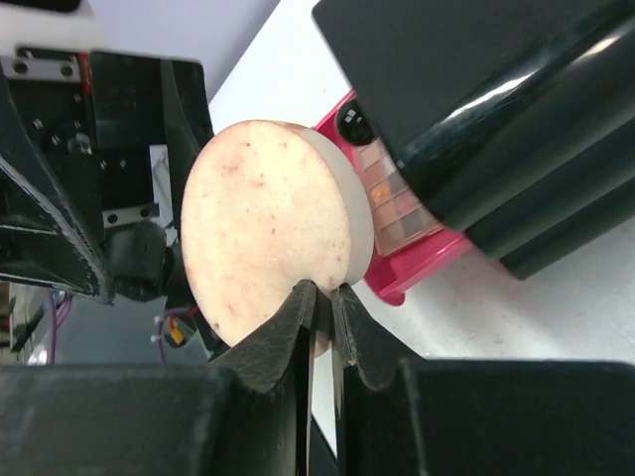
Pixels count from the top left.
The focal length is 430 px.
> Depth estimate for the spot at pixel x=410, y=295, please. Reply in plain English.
In this image, the depth of the spot at pixel x=410, y=295 is roughly 38.3 cm.
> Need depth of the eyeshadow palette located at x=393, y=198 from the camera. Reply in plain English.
Along the camera's viewing axis, the eyeshadow palette located at x=393, y=198 is 32.9 cm out.
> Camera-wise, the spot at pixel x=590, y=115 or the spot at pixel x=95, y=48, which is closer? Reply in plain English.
In the comparison between the spot at pixel x=590, y=115 and the spot at pixel x=95, y=48, the closer to the camera is the spot at pixel x=590, y=115.
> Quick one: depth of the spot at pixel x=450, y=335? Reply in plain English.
The distance from the camera to the spot at pixel x=450, y=335 is 34.8 cm.
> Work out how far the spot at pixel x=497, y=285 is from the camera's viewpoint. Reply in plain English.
From the look of it, the spot at pixel x=497, y=285 is 33.6 cm from the camera.
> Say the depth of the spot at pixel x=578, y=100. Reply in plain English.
Seen from the camera, the spot at pixel x=578, y=100 lies at a depth of 17.2 cm.
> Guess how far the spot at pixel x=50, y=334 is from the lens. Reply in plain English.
Measured from the camera, the spot at pixel x=50, y=334 is 82.6 cm away.
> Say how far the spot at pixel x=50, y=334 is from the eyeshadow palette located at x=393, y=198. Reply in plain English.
The direct distance between the spot at pixel x=50, y=334 and the eyeshadow palette located at x=393, y=198 works out to 78.2 cm.
